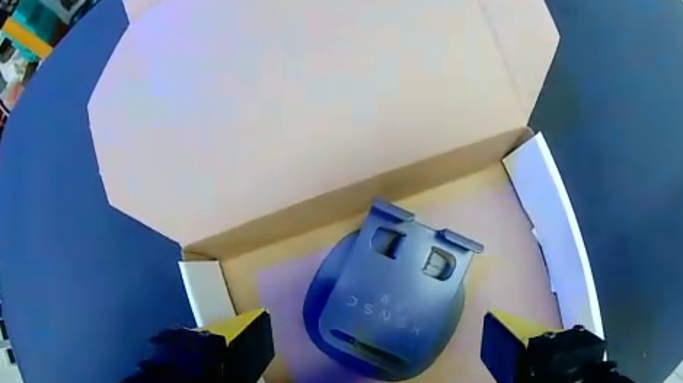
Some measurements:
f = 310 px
- the dark blue phone stand grasp width: 8.0cm
- the dark blue phone stand depth estimate: 14.0cm
